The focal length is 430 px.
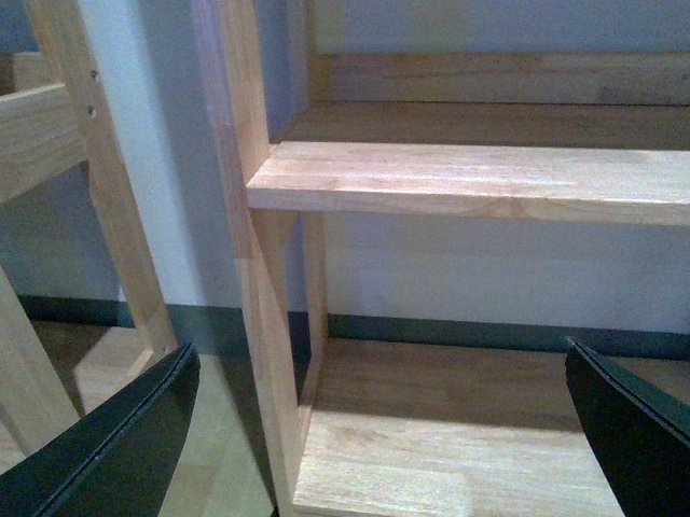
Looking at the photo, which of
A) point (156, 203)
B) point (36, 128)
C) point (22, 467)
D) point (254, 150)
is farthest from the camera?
point (156, 203)

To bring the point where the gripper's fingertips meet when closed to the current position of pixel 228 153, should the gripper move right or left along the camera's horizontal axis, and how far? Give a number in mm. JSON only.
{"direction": "left", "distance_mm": 84}

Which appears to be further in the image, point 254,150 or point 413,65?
point 413,65

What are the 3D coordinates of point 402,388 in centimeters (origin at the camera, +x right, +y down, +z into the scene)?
(8.9, 19.3, 66.0)

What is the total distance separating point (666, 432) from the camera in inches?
2.80

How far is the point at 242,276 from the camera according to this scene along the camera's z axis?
1.074 ft

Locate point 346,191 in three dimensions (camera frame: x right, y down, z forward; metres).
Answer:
(0.001, -0.047, 0.284)

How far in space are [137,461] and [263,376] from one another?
0.315m

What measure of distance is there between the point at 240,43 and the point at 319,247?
384 mm

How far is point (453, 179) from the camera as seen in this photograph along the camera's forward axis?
30.0cm

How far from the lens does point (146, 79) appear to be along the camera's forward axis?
52.8cm

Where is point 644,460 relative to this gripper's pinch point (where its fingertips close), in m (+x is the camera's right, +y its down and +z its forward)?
(0.046, 0.013, -0.024)

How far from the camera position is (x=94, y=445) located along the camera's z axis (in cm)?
6.7

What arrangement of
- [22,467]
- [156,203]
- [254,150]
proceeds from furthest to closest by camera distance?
[156,203]
[254,150]
[22,467]

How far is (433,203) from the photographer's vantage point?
283mm

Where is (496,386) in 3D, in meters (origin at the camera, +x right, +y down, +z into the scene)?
(0.234, 0.190, 0.659)

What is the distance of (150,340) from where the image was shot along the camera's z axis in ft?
2.197

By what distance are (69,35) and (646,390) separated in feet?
1.918

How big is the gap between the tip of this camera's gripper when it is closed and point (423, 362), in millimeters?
625

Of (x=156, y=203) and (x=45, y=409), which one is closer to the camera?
(x=45, y=409)

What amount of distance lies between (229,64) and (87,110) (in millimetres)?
343

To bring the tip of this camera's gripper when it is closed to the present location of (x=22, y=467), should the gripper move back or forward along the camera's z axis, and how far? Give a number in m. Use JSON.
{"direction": "back", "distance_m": 0.038}

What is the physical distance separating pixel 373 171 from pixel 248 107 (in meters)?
0.097

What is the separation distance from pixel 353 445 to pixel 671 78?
0.587m

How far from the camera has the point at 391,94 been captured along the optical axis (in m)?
0.512

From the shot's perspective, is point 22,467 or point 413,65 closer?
point 22,467

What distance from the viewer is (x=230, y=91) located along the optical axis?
256 mm
